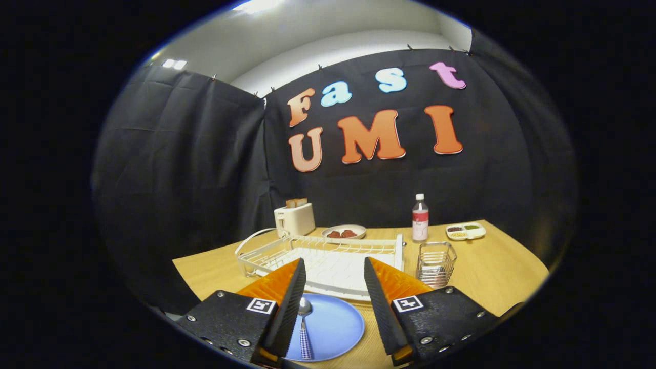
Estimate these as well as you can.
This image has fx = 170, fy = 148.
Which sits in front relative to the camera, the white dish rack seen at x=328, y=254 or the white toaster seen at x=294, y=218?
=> The white dish rack.
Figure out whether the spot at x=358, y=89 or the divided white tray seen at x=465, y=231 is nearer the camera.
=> The divided white tray seen at x=465, y=231.
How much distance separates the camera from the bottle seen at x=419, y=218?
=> ~491 millimetres.
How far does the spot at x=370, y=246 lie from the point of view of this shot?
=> ~517 millimetres.
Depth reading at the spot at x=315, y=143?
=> ~1009 millimetres.
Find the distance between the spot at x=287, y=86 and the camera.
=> ~1118 millimetres.
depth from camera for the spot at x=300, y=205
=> ~778 millimetres.
